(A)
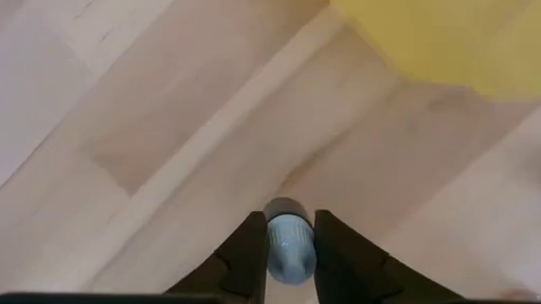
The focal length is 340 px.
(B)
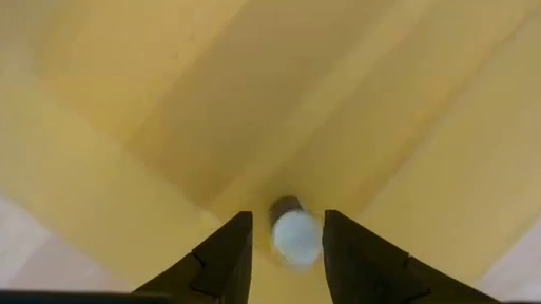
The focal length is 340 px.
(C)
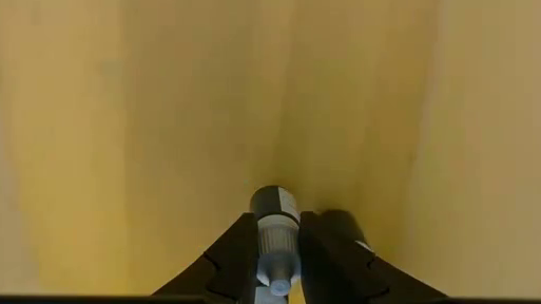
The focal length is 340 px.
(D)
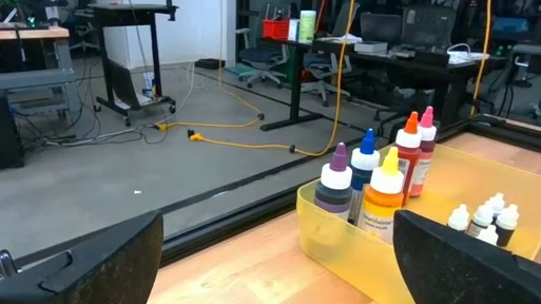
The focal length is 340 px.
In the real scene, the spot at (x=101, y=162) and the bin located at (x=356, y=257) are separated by 2.389 meters, point to point.
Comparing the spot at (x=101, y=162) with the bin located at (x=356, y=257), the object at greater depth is the spot at (x=101, y=162).
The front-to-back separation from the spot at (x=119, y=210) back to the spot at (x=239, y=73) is 2.423 meters.
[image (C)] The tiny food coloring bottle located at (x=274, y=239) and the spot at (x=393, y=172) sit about 0.066 meters from each other.
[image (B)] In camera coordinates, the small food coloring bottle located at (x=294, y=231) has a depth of 0.124 meters.
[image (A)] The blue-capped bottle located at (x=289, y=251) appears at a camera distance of 0.091 meters.
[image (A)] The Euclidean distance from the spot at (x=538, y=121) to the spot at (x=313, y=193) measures 0.104 meters.
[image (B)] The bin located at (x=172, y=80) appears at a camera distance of 0.154 meters.
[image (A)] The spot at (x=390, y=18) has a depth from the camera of 0.151 meters.
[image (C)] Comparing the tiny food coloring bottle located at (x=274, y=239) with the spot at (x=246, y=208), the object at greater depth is the spot at (x=246, y=208).
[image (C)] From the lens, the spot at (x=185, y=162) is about 0.139 meters away.
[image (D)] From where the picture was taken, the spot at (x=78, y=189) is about 1.991 meters away.
